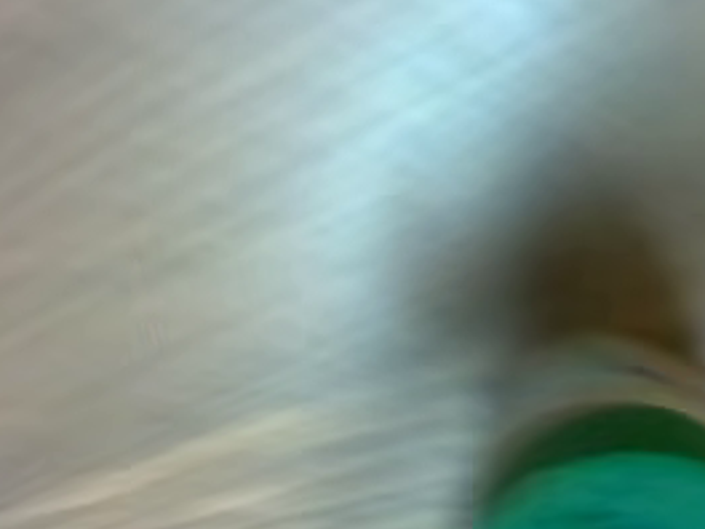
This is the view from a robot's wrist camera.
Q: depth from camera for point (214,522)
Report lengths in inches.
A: 9.0 in
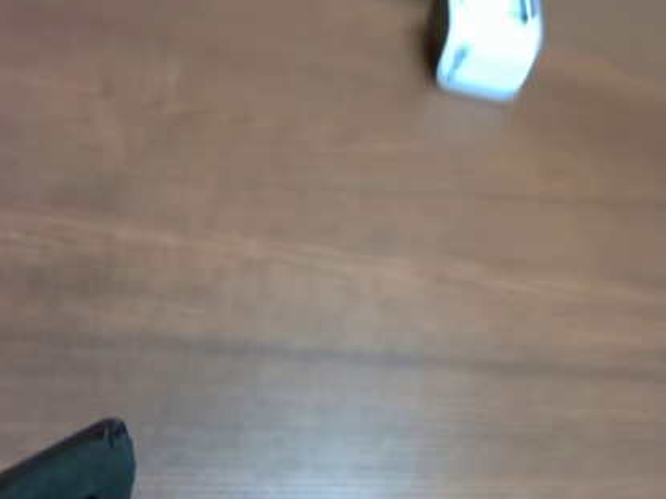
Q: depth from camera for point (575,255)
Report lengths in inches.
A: 15.1 in
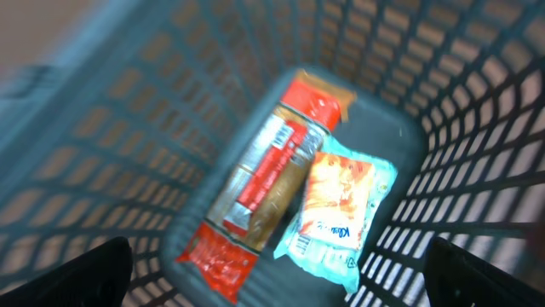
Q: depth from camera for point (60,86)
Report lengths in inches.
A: 6.7 in
